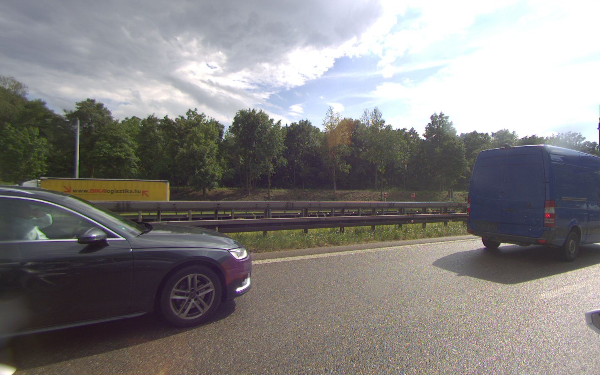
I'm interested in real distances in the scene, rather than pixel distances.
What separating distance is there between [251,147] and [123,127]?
2144 centimetres

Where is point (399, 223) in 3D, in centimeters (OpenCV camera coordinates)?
(347, 116, 1097)

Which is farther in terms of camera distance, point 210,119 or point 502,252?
point 210,119

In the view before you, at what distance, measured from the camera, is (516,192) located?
22.9ft

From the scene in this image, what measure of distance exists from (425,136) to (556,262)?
247ft

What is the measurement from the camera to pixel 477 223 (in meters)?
7.73

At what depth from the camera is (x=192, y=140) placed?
1891 inches

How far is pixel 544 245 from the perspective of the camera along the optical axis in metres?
6.90

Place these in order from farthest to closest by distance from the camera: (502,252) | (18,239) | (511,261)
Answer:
(502,252) > (511,261) > (18,239)

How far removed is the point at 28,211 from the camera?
8.98ft

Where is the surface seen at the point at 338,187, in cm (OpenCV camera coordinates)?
(776, -35, 6575)

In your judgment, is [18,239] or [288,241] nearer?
[18,239]

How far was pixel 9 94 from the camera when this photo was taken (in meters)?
46.3

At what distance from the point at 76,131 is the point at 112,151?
4.95m

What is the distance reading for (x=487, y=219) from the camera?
24.8 feet

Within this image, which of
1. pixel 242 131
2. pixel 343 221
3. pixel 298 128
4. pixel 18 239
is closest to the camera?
pixel 18 239

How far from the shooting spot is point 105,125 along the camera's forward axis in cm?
4740

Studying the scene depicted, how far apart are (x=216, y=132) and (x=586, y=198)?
47760 millimetres

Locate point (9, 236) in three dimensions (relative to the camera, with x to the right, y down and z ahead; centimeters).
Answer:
(-323, 50, 340)

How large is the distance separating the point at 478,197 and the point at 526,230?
1250 mm

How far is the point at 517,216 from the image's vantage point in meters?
6.95

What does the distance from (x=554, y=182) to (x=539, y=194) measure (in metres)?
0.72

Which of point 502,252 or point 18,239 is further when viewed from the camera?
point 502,252
